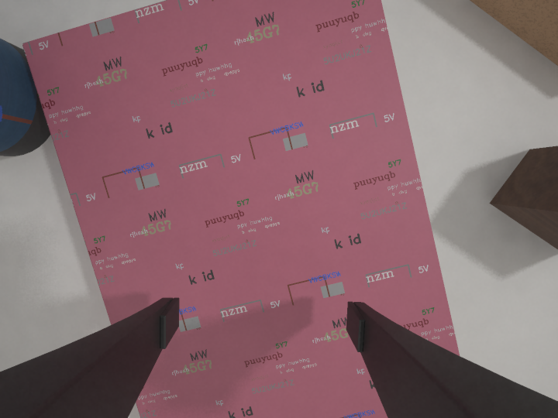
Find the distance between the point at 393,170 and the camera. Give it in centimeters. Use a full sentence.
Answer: Looking through the camera, the point at 393,170 is about 13.9 cm away.
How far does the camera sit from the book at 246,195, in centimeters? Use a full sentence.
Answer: Measured from the camera, the book at 246,195 is 14.2 cm away.
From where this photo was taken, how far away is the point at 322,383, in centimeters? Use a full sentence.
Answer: The point at 322,383 has a depth from the camera of 14.9 cm.
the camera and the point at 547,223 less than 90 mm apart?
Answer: No
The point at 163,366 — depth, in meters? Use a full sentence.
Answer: Measured from the camera, the point at 163,366 is 0.151 m away.
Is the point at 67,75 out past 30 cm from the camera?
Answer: No
